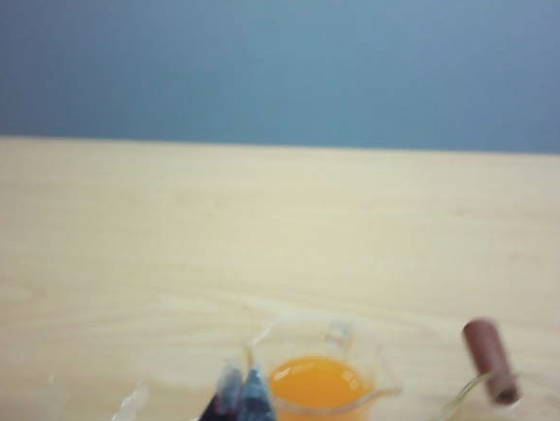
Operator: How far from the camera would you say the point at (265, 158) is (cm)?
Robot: 60.9 cm.
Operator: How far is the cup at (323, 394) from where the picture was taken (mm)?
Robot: 201 mm.
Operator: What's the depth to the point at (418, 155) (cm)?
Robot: 60.9 cm.
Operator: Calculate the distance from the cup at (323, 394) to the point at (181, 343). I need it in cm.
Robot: 12.3 cm.
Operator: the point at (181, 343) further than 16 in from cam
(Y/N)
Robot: N.
